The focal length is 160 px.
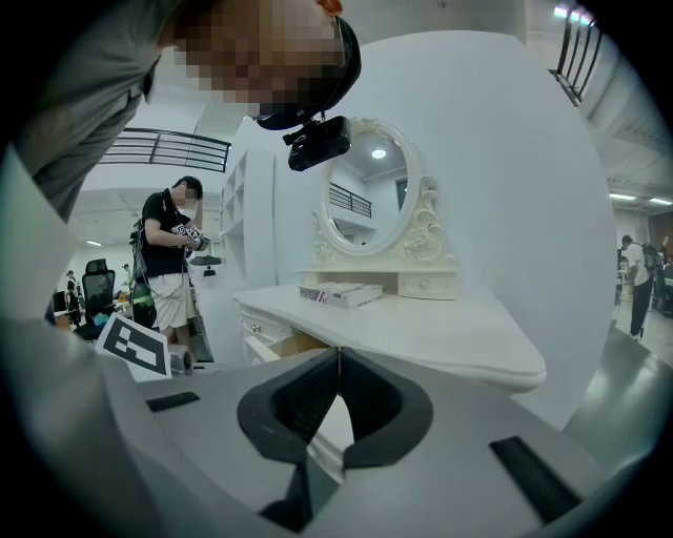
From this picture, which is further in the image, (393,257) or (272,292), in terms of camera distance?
(272,292)

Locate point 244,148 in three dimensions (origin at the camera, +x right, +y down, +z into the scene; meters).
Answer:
(-1.403, -1.743, 1.763)

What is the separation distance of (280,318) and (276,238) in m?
0.967

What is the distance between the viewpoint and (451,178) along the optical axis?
0.467m

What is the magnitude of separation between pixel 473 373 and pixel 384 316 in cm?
21.2

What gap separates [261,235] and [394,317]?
1.158m

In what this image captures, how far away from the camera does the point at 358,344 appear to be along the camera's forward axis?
0.744 ft

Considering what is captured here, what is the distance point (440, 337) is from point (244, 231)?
4.139 feet

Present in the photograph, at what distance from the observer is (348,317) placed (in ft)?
1.106

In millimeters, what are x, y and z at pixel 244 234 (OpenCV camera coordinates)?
(-711, -251, 1048)

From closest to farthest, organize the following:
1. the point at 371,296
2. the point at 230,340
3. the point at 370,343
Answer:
the point at 370,343
the point at 371,296
the point at 230,340

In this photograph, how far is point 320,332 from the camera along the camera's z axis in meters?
0.287

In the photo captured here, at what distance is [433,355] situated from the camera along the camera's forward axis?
173mm

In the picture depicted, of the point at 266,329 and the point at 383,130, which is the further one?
the point at 383,130

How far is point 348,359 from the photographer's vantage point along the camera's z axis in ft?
0.313

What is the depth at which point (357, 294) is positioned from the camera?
416 mm

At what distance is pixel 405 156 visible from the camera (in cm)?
53.4

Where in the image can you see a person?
[172, 262]
